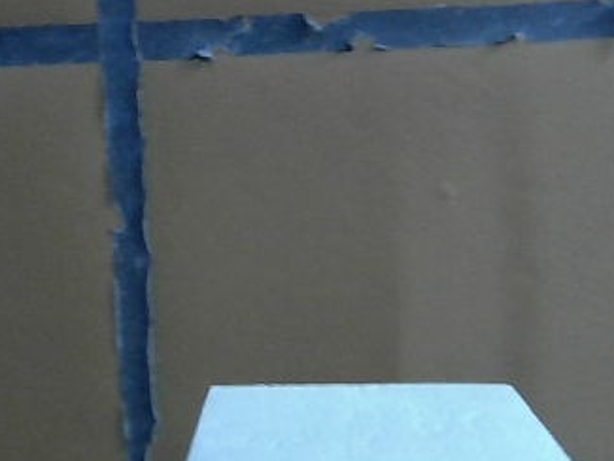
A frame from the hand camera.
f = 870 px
Camera-to-surface at column 571, row 46 range? -> About 21.4 cm
Camera-to-surface at column 490, row 358 range? -> About 22.2 cm
Camera-to-surface at column 605, row 312 range? -> About 22.0 cm
Camera-to-surface at column 575, row 191 range? -> About 21.8 cm
Camera-to-surface at column 95, row 125 range? -> About 21.8 cm
Camera-to-surface at column 27, row 131 range? -> About 21.8 cm
Quick check: how far is the surface at column 522, row 135 from the surface at column 571, row 46? -> About 2.5 cm
